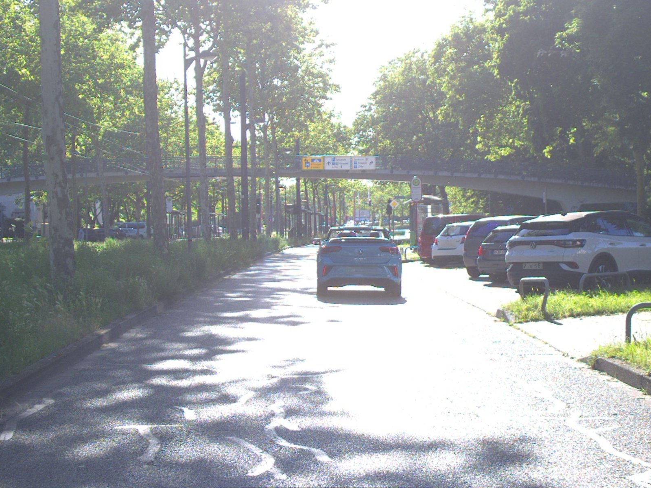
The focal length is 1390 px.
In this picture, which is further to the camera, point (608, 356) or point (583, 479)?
point (608, 356)

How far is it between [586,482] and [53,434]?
12.8ft

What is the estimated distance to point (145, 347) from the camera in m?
16.8

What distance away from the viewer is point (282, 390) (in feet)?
41.4

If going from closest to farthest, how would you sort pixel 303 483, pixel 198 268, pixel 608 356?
pixel 303 483 < pixel 608 356 < pixel 198 268

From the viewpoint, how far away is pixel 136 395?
39.7 ft

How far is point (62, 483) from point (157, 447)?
1.32m

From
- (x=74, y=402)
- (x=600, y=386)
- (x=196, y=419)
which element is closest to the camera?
(x=196, y=419)

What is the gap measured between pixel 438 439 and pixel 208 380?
383cm

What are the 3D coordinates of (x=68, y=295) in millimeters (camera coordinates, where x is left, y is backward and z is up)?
(3541, -19156, -705)

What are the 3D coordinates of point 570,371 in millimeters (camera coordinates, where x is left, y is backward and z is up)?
(-2564, -14622, -1324)

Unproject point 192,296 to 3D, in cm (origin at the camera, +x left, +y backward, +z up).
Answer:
(241, -2528, -95)

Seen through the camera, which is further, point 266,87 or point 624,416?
point 266,87

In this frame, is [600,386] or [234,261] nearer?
[600,386]

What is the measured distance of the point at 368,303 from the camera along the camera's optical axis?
2634cm

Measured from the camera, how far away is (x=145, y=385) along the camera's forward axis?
12.9 meters

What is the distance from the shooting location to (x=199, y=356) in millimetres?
15768

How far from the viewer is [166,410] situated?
445 inches

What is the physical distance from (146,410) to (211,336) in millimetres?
7161

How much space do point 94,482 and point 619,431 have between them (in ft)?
13.6

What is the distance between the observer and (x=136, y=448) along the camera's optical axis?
9.37 meters

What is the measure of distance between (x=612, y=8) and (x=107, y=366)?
21.9 metres

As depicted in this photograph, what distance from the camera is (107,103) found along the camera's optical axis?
7124cm
